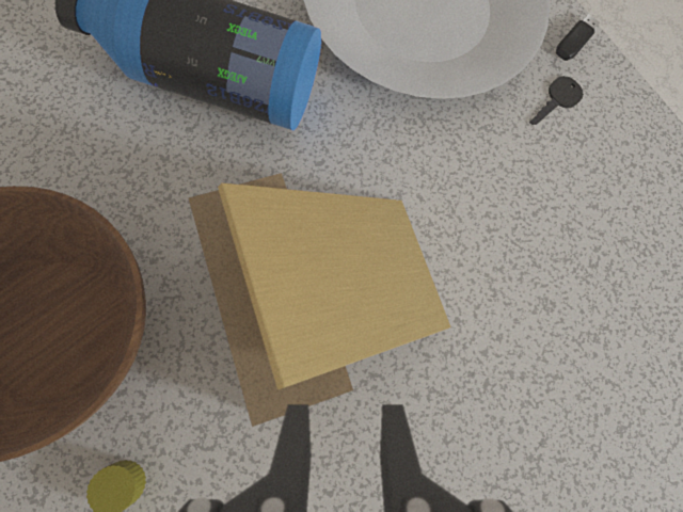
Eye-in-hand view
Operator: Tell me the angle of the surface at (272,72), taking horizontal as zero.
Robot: About 36 deg
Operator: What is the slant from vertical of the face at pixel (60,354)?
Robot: About 90 deg
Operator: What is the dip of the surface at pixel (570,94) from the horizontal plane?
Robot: About 0 deg
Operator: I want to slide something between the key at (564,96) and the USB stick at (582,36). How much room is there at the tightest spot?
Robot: About 1.4 centimetres
